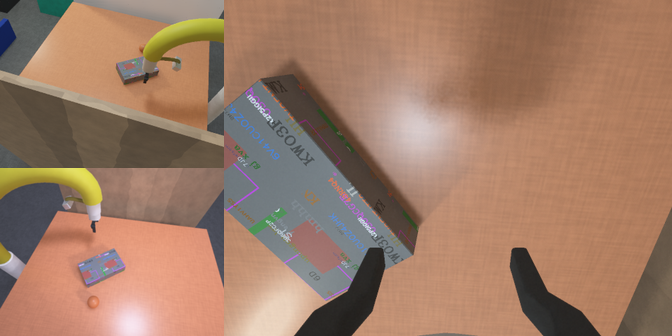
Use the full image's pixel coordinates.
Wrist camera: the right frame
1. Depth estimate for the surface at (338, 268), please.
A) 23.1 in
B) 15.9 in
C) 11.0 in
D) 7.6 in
C
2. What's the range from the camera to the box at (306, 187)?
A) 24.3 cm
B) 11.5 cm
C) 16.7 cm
A
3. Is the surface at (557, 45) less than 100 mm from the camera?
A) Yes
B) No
B
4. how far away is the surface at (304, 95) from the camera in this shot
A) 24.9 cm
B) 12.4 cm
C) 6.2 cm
A
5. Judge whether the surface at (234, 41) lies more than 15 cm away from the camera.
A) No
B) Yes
B
